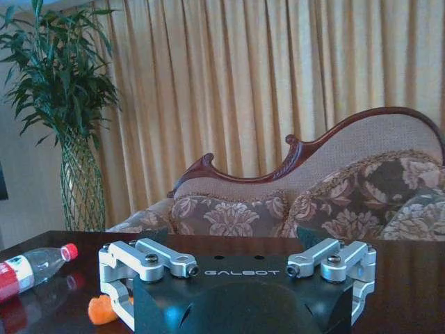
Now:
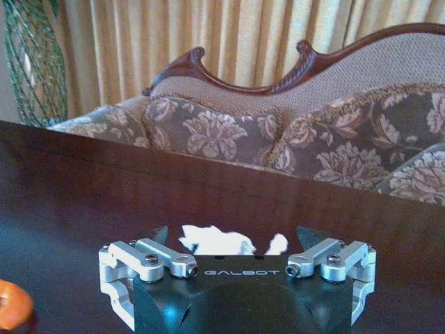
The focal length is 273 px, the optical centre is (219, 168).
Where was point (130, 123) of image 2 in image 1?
[160, 223]
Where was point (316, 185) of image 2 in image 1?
[290, 239]
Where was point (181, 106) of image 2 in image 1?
[200, 202]
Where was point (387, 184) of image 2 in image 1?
[383, 239]
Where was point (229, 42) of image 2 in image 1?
[233, 144]
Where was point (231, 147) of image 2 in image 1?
[247, 230]
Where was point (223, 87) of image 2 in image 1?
[233, 181]
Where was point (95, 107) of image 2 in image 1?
[126, 214]
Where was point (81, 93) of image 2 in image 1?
[114, 204]
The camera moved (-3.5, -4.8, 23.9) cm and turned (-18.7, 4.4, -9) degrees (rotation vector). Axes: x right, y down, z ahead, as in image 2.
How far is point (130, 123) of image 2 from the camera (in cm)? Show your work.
In image 1: (160, 223)
Lens distortion: small
With the camera's turn undone = (160, 223) rotated by (18.7, -4.4, 9) degrees = (137, 122)
Disparity in x = 137 - 130 = 7 px, too small to triangulate
Depth by eye ≈ 134.4 cm
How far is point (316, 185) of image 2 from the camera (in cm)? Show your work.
In image 1: (290, 239)
Lens distortion: small
With the camera's turn undone = (290, 239) rotated by (18.7, -4.4, 9) degrees = (261, 156)
Disparity in x = 261 - 316 = -55 px
Pixels from centre = 261 - 219 = 42 px
Depth = (focal length × move right - pixels from centre × move ahead) / disparity = (273 × (-3.5) - 42 × 23.9) / (-55) = (-955.5 - 1003.8) / (-55) = -1959.3 / (-55) = 35.6 cm
